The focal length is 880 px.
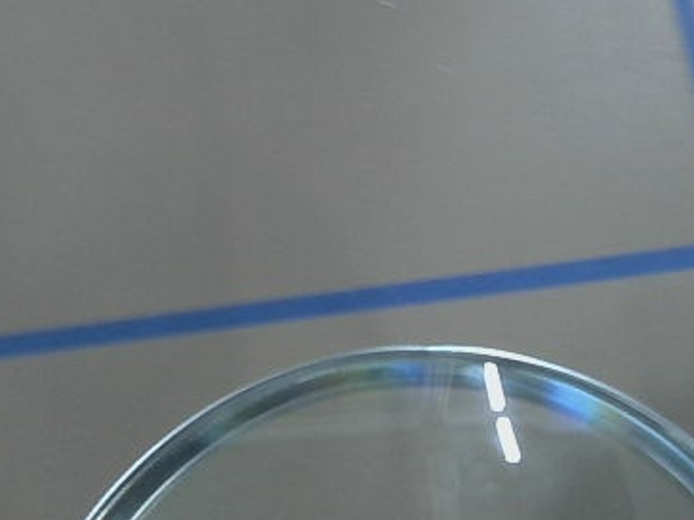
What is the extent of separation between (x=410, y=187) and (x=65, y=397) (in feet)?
0.561

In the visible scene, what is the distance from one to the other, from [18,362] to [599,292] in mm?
247

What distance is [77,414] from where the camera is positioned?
1.221 feet

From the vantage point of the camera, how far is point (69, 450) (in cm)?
36.9

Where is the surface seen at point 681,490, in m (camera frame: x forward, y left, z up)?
(0.206, -0.080, -0.055)

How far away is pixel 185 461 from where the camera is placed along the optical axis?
22.2 cm

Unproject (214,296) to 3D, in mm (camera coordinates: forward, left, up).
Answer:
(379, 56, -16)

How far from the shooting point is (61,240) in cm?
38.9

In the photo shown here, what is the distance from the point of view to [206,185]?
389 millimetres

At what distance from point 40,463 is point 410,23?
0.247 m

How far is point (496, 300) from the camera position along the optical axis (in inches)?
14.57

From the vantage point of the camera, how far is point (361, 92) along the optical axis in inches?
15.49

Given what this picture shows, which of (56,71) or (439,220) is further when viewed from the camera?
(56,71)

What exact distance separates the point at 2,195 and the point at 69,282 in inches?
2.00

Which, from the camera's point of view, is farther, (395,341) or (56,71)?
(56,71)

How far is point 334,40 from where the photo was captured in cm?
39.9

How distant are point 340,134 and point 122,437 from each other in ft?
0.521

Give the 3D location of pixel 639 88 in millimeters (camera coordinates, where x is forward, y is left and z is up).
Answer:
(385, -127, 74)

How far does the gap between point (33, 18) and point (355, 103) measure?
0.501 feet

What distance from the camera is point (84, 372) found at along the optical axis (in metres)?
0.376

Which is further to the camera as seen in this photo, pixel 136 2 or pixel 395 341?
pixel 136 2
